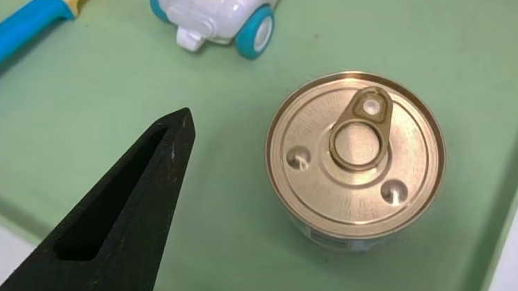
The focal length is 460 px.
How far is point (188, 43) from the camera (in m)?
0.204
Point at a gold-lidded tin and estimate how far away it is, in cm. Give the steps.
Location: (355, 140)
Edges: (306, 84), (404, 227)
Apparent span = √((404 - 306)² + (227 - 84)²) = 173 px
True span ≈ 6.8 cm
Distance = focal length · true span / apparent span = 460 · 6.8 / 173 = 18.1 cm
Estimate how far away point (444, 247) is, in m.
0.197
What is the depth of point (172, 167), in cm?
11.2
